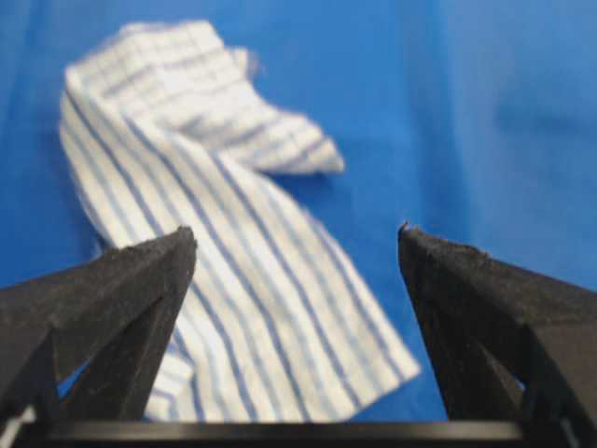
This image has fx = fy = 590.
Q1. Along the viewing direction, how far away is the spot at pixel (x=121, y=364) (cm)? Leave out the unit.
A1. 13.2

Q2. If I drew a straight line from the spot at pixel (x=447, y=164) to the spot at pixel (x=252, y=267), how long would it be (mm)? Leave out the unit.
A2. 142

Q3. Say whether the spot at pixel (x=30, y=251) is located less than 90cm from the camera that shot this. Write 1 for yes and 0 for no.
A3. 1

